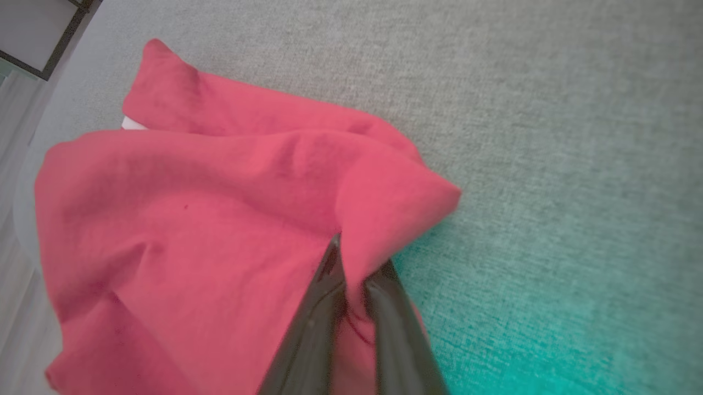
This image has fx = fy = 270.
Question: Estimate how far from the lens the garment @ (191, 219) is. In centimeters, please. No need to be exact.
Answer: 11 centimeters

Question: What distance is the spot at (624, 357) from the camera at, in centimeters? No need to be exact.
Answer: 7 centimeters

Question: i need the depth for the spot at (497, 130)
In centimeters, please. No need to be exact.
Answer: 9 centimeters

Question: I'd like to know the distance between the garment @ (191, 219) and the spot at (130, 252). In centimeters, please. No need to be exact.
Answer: 3 centimeters

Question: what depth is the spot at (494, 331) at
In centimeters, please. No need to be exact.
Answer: 8 centimeters

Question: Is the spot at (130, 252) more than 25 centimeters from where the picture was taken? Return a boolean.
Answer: False

